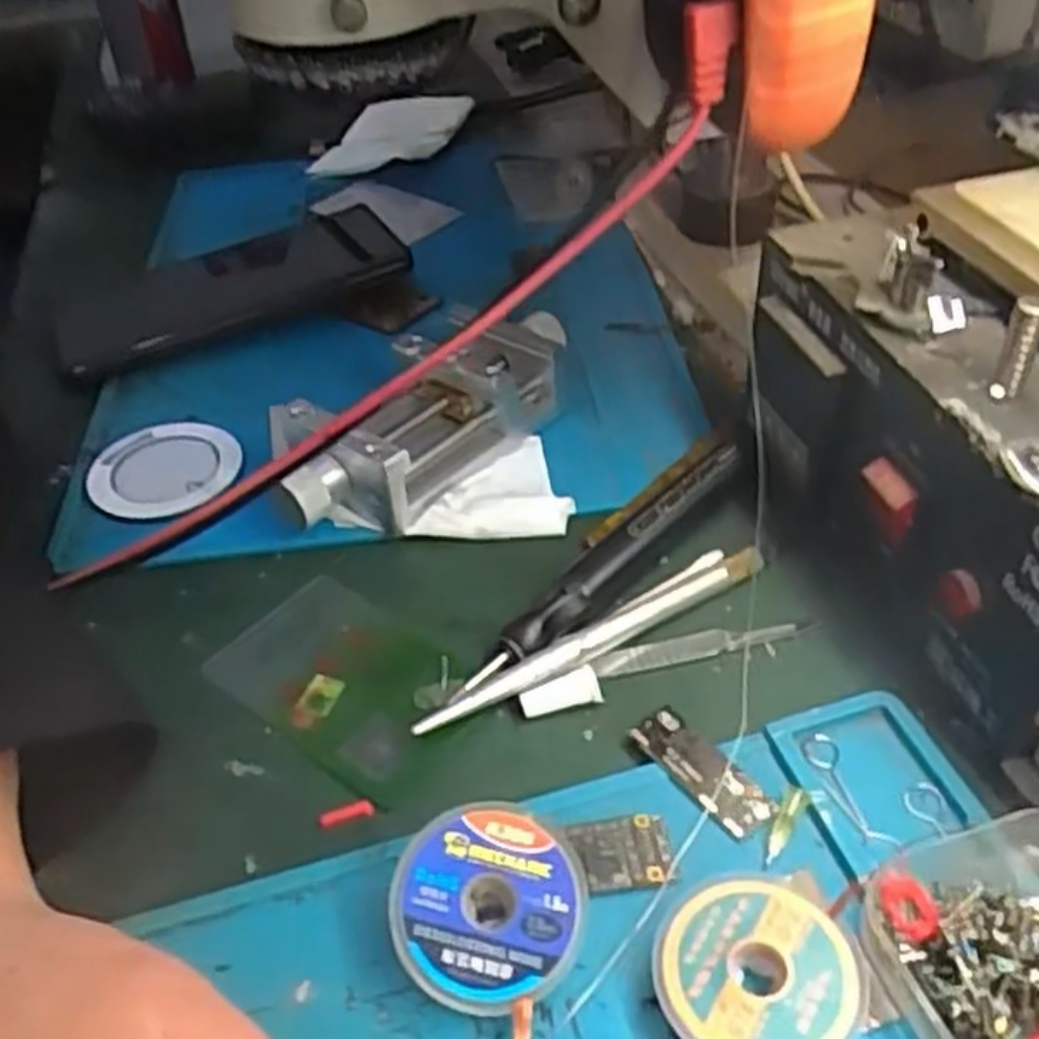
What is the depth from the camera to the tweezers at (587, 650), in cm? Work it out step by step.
Opposite edges: (411, 733), (757, 551)
Physical size across the line of sight ≈ 12.2 cm
Size in the image = √((757 - 411)² + (733 - 551)²) = 391 px
Focal length ≈ 1010 px
Depth = focal length · physical size / size in the image = 1010 · 12.2 / 391 = 31.5 cm
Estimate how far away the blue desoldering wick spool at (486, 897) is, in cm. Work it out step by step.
Opposite edges: (486, 802), (486, 1017)
Physical size across the line of sight ≈ 5.1 cm
Size in the image = 1017 - 802 = 215 px
Depth = focal length · physical size / size in the image = 1010 · 5.1 / 215 = 24.0 cm
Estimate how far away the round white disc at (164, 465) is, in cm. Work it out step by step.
Opposite edges: (89, 500), (238, 441)
Physical size across the line of sight ≈ 6.3 cm
Size in the image = √((238 - 89)² + (500 - 441)²) = 160 px
Depth = focal length · physical size / size in the image = 1010 · 6.3 / 160 = 39.8 cm
